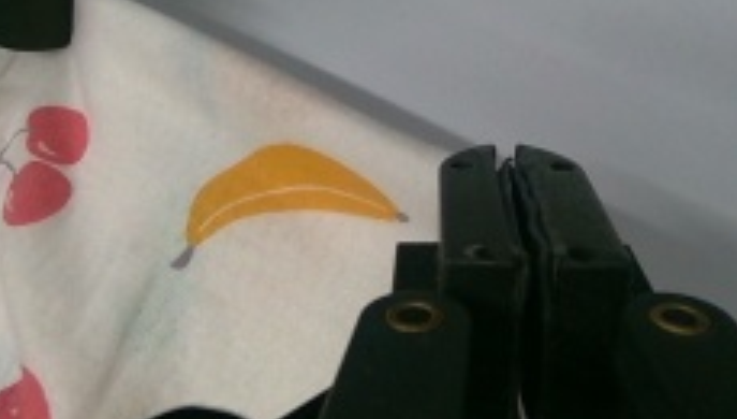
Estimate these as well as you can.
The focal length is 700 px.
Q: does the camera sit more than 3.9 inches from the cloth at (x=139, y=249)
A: yes
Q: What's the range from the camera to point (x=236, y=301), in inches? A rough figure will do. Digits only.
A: 5
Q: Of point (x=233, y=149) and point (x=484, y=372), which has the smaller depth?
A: point (x=484, y=372)
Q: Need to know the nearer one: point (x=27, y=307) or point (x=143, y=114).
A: point (x=27, y=307)
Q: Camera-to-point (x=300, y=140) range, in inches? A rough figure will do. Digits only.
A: 5
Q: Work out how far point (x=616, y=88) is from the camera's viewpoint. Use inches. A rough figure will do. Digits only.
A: 6
